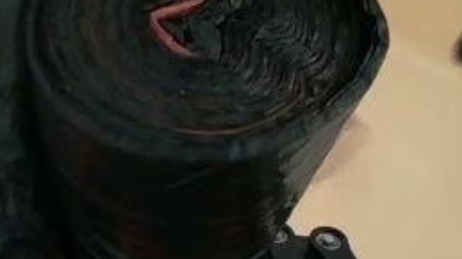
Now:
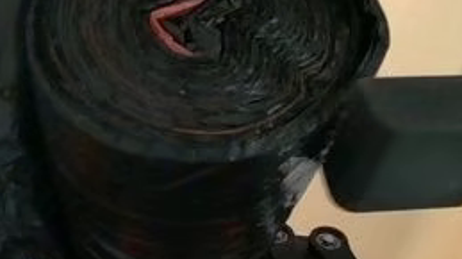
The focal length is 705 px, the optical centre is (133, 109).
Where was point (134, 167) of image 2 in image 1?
on the gripper
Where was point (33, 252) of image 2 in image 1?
on the gripper
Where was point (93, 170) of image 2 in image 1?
on the gripper
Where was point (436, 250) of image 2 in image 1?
out of view
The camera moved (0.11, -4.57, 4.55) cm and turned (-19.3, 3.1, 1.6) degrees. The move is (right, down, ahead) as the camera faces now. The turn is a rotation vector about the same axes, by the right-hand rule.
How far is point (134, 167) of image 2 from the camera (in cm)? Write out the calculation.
In image 1: it moves with the camera, so can't triangulate
Depth by eye: about 9.3 cm
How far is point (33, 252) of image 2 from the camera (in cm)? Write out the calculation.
In image 1: it moves with the camera, so can't triangulate
Depth by eye: about 11.1 cm
